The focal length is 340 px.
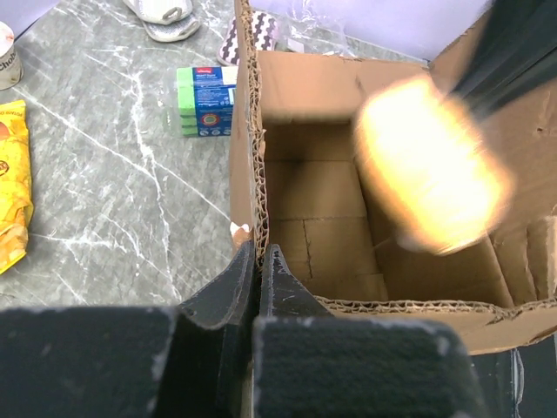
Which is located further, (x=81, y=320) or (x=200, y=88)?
(x=200, y=88)

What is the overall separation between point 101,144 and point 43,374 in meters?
0.50

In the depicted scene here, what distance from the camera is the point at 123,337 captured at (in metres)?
0.03

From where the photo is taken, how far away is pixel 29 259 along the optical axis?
39.2 cm

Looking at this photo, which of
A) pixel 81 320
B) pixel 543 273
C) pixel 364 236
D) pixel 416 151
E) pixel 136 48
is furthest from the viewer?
pixel 136 48

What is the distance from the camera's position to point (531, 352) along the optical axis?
0.41m

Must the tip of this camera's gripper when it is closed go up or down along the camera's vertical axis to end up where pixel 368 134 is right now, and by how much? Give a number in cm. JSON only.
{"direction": "up", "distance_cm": 5.4}

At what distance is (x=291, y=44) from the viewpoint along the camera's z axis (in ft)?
1.98

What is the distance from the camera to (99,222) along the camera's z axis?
0.42m

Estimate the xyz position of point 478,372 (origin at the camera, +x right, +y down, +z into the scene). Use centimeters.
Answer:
(23.7, 19.0, 39.8)

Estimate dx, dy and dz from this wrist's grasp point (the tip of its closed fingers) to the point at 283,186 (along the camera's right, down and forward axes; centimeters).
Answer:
(1.3, -4.7, 26.4)

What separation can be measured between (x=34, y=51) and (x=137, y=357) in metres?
0.67

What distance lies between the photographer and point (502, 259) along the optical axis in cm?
25.9

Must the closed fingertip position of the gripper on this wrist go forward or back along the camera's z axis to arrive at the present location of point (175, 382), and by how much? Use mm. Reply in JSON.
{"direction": "back", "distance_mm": 109}

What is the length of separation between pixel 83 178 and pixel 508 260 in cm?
47.6

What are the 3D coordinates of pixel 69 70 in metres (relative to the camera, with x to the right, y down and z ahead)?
(-0.320, -0.217, 0.518)

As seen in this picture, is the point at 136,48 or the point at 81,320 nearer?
the point at 81,320

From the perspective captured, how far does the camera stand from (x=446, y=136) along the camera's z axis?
157mm

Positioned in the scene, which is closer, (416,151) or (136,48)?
(416,151)

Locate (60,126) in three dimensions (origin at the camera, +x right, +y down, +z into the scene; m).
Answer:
(-0.304, -0.118, 0.473)

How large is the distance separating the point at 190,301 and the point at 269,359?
5.9 centimetres

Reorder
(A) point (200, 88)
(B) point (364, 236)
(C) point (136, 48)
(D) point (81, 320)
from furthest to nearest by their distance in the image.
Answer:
(C) point (136, 48) > (A) point (200, 88) > (B) point (364, 236) > (D) point (81, 320)

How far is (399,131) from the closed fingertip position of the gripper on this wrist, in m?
0.08

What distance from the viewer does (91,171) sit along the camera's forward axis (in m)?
0.45

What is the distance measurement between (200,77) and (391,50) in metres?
0.38

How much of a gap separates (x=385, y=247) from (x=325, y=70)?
0.701 ft

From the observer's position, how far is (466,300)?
285 millimetres
